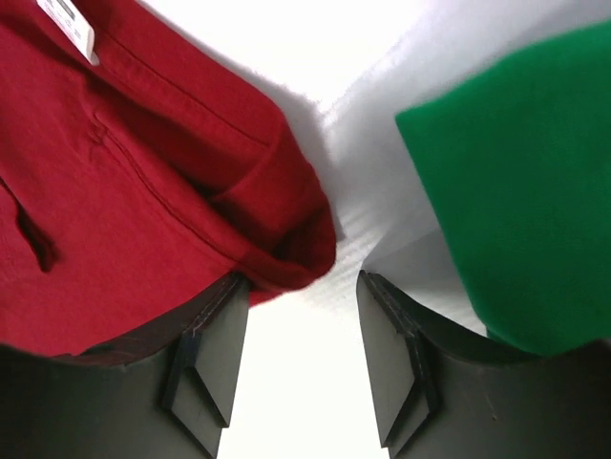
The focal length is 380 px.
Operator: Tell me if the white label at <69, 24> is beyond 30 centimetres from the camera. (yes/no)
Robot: no
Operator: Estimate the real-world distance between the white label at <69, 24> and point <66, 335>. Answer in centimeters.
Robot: About 18.7 centimetres apart.
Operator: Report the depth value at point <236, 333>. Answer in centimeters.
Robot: The camera is 12.4 centimetres from point <236, 333>.
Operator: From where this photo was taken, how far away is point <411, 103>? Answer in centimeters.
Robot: Roughly 11.1 centimetres.
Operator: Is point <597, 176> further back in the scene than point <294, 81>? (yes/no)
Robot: no
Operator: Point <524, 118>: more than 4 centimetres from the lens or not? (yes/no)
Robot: yes
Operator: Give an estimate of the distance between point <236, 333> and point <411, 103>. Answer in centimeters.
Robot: ~9.1 centimetres
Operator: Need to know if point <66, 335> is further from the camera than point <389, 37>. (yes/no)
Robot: yes
